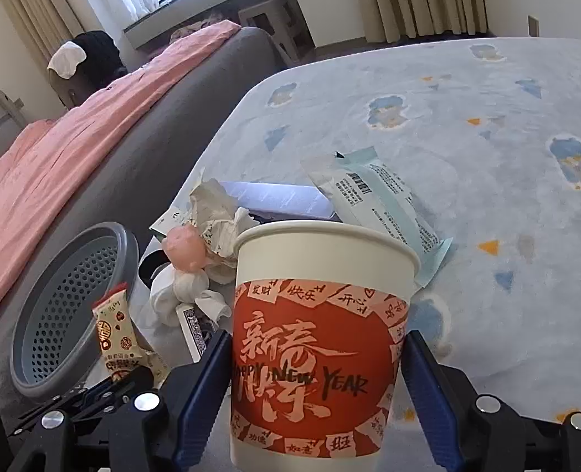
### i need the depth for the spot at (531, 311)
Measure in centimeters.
Approximately 17.1 cm

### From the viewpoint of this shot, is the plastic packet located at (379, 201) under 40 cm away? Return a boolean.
True

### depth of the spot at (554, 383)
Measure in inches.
Approximately 5.4 in

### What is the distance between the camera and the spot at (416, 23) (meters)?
Approximately 1.526 m

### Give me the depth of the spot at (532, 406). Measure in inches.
Approximately 5.3 in

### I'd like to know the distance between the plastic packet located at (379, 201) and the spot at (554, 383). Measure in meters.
Approximately 0.162 m

